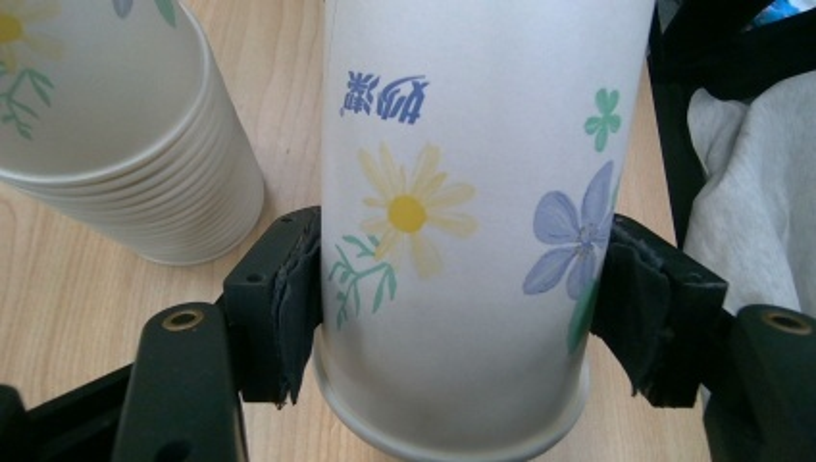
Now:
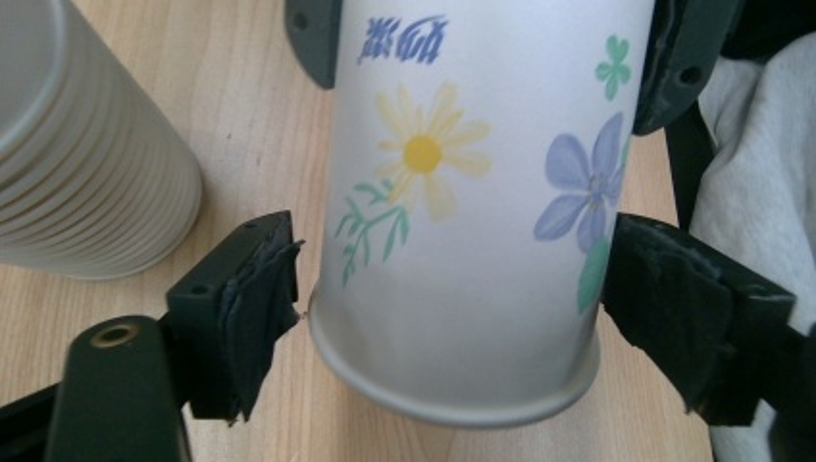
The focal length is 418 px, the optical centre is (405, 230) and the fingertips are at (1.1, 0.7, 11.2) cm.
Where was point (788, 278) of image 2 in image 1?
[768, 290]
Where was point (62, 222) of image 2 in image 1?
[162, 213]
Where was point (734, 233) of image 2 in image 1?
[720, 250]
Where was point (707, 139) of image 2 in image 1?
[698, 168]
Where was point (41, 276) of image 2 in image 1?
[132, 259]
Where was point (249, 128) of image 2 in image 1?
[304, 145]
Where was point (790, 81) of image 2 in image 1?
[773, 118]
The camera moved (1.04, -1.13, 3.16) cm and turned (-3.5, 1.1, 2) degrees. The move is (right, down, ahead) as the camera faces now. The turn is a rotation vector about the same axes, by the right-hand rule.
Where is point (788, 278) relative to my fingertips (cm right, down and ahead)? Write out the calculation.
Match in image 1: (768, 290)
Lens distortion: small
With the camera's turn undone = (768, 290) rotated by (3.5, -1.1, -2) degrees = (753, 251)
Shift in x = 753 - 788 = -35 px
Pixels from centre = 753 - 405 = 348 px
Depth = (focal length * move right - pixels from centre * move ahead) / shift = (418 * 1.04 - 348 * 3.16) / (-35) = (434.72 - 1099.68) / (-35) = -664.96 / (-35) = 19.0 cm
Right of the camera: about 17.6 cm
Down from the camera: about 2.2 cm
Offset = (right, down, depth) - fingertips = (17.6, 2.2, 19.0) - (1.1, 0.7, 11.2) = (16.5, 1.5, 7.8) cm
Between the fingers? no
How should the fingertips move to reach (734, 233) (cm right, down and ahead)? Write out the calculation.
Match in image 1: (720, 250)
Lens distortion: small
With the camera's turn undone = (720, 250) rotated by (3.5, -1.1, -2) degrees = (708, 214)
Shift in x = 708 - 734 = -26 px
Pixels from centre = 708 - 405 = 303 px
Depth = (focal length * move right - pixels from centre * move ahead) / shift = (418 * 1.04 - 303 * 3.16) / (-26) = (434.72 - 957.48) / (-26) = -522.76 / (-26) = 20.1 cm
Right of the camera: about 16.0 cm
Down from the camera: about 0.2 cm
Offset = (right, down, depth) - fingertips = (16.0, 0.2, 20.1) - (1.1, 0.7, 11.2) = (14.9, -0.5, 8.9) cm
Between the fingers? no
